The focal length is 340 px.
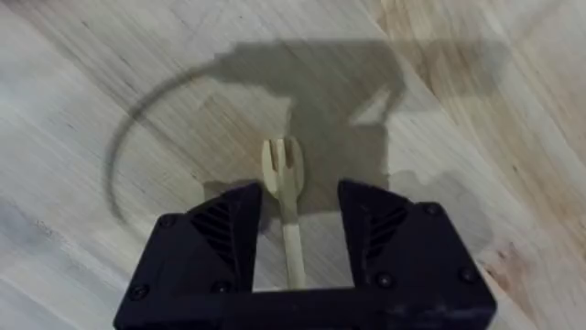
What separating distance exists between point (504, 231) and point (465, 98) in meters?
0.10

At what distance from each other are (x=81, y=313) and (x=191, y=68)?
0.18 metres

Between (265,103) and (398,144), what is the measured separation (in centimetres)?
8.4

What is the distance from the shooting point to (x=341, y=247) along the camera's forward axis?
222mm

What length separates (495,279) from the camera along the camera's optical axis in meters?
0.24

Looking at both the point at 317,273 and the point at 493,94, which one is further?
the point at 317,273

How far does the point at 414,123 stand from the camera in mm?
199

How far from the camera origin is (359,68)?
18.7 cm

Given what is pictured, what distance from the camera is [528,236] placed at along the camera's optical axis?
0.752ft

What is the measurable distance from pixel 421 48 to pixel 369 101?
4.0 cm

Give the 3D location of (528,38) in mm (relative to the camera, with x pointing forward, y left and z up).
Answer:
(187, -130, 68)

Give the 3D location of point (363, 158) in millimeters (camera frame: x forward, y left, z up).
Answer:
(204, -41, 1)

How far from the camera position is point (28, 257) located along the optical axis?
213 millimetres

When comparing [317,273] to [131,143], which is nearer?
[131,143]

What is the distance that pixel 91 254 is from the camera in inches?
8.44

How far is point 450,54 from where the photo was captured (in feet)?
0.61

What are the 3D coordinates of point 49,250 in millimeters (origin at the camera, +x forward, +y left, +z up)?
(212, 157, -57)

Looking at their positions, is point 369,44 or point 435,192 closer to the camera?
point 369,44

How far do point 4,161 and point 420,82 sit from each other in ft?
0.80

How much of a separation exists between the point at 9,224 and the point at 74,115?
0.09 metres

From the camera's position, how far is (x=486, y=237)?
228 mm
